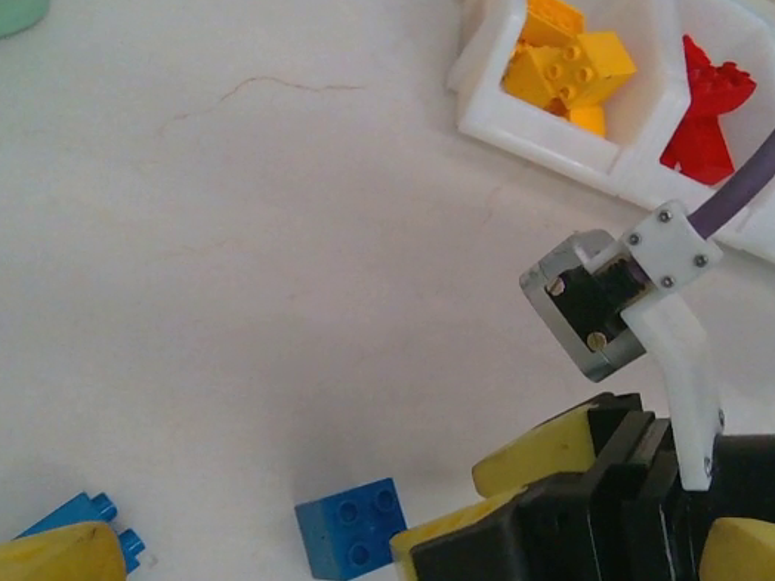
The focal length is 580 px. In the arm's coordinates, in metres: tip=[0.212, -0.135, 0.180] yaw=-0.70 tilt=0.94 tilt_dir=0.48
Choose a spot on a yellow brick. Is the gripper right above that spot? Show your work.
Yellow brick: at (553, 24)
Spot straight below the gripper: (221, 568)
Error right in the picture ~ 0.179 m
Error up in the picture ~ 0.349 m
Picture right, in the arm's axes = (cos(yaw), sin(yaw)) = (cos(-0.70), sin(-0.70)) = (0.765, -0.644)
Picture up, in the arm's axes = (-sin(yaw), cos(yaw)) = (0.644, 0.765)
Move = error right * picture right + error up * picture up = 0.179 * (0.765, -0.644) + 0.349 * (0.644, 0.765) = (0.362, 0.152) m
Goal = tip + move = (0.212, -0.135) + (0.362, 0.152) = (0.574, 0.017) m
Length of the move = sqrt(0.362**2 + 0.152**2) = 0.393 m
Lined up (within 0.02 m)? 0.393 >= 0.02, so no
